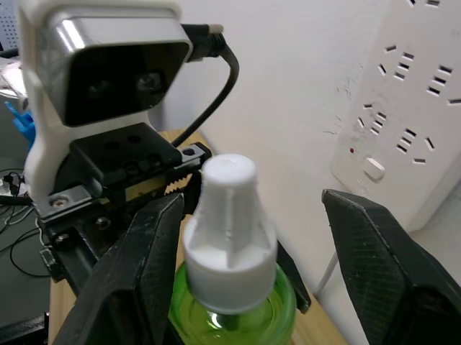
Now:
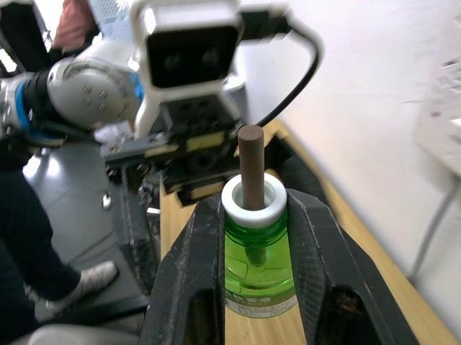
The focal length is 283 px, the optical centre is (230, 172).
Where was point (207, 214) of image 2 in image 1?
on the gripper
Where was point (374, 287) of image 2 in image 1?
on the gripper
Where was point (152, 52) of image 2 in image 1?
moved
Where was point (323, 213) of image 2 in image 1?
on the gripper
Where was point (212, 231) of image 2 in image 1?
on the gripper
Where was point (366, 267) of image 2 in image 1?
on the gripper
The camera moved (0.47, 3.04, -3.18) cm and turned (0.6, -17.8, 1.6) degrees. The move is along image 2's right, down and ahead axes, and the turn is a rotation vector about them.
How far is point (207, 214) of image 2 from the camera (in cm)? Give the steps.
Same point in image 1: it moves with the camera, so can't triangulate
Depth: about 8.1 cm
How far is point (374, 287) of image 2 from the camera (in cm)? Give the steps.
Same point in image 1: it moves with the camera, so can't triangulate
Depth: about 6.1 cm
